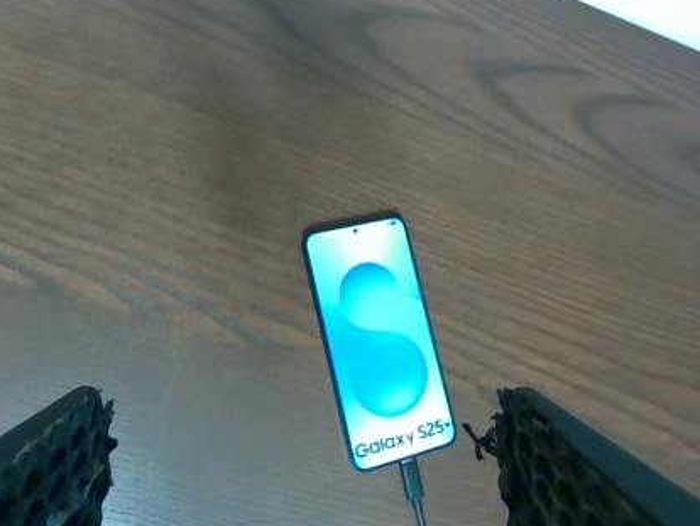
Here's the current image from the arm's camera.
Give me the width of the phone, please. -> 7.4 cm.
Guess the length of the phone. -> 16.1 cm.
